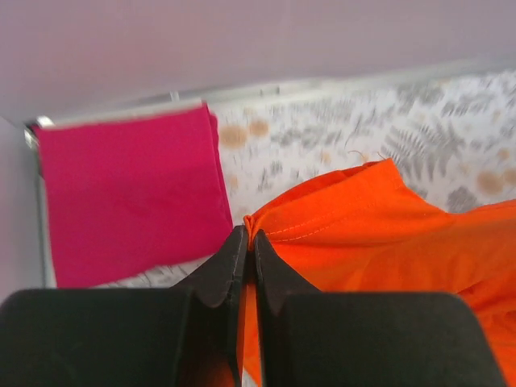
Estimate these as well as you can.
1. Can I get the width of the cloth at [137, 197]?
223 millimetres
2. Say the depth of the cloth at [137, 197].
399 millimetres
